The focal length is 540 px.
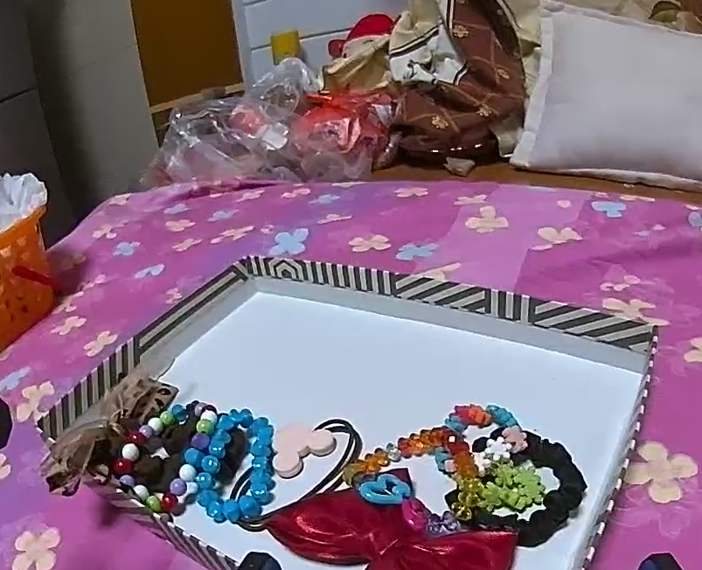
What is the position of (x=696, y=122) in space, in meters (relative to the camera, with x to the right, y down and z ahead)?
(0.510, -0.289, 0.696)

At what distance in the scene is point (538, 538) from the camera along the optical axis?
0.664ft

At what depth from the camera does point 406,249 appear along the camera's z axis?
51.1 centimetres

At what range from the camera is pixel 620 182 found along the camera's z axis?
0.75 metres

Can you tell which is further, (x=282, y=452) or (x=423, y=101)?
(x=423, y=101)

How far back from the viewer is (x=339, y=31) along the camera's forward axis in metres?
1.13

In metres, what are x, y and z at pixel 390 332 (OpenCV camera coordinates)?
(0.027, 0.033, 0.374)

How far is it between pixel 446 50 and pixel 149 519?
0.90 metres

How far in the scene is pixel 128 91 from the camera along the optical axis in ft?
4.71

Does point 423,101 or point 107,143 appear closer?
point 423,101

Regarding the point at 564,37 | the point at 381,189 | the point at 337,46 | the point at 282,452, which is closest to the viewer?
the point at 282,452

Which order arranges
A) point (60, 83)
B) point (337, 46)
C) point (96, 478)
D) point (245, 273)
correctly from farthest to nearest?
point (60, 83) > point (337, 46) > point (245, 273) > point (96, 478)

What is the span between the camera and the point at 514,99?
847 millimetres

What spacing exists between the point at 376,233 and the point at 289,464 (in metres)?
0.33

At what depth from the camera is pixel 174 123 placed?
85.9cm

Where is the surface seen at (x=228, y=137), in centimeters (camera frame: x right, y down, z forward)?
(-22.6, -27.4, 94.6)

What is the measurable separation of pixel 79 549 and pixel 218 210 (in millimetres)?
566

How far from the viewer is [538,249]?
1.388 ft

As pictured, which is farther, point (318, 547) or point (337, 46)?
point (337, 46)

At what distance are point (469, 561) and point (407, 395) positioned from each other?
5.19 inches

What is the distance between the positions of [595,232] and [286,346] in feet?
1.00

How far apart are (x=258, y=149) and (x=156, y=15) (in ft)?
2.34

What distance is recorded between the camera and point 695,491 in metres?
0.21
